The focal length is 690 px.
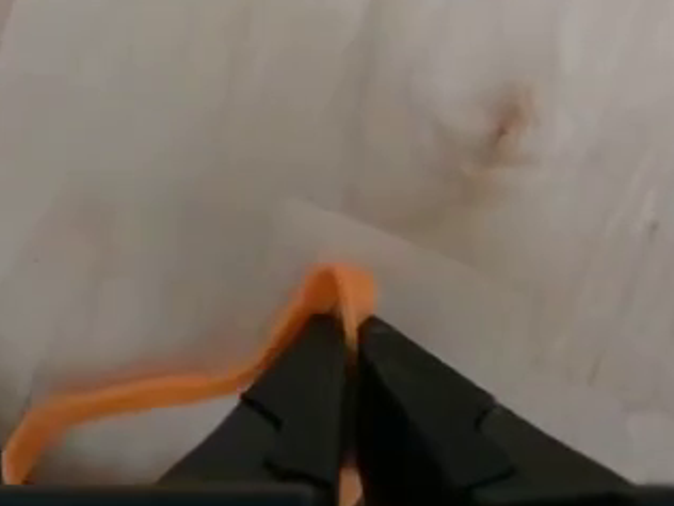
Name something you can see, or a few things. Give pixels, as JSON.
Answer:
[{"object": "thin orange rubber band", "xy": [148, 396]}]

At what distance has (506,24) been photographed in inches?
3.65

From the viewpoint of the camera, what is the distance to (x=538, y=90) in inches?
3.77

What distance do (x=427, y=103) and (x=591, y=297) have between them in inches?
1.52

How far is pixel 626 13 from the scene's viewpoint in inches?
3.70

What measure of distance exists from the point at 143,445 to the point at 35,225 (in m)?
0.04

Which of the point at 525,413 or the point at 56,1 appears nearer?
the point at 56,1

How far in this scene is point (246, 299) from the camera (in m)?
0.10

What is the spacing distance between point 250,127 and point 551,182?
0.04 meters

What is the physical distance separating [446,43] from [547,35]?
0.01 m

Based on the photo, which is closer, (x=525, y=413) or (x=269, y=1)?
(x=269, y=1)

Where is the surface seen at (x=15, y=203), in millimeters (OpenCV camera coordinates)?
(-45, -7, 92)

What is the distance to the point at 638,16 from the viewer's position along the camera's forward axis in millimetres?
94

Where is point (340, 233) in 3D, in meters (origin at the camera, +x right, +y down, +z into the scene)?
(0.000, -0.003, 0.099)

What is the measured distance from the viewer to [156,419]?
0.343 ft

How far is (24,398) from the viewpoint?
10.0 centimetres

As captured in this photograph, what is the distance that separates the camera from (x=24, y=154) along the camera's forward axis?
9.0 cm
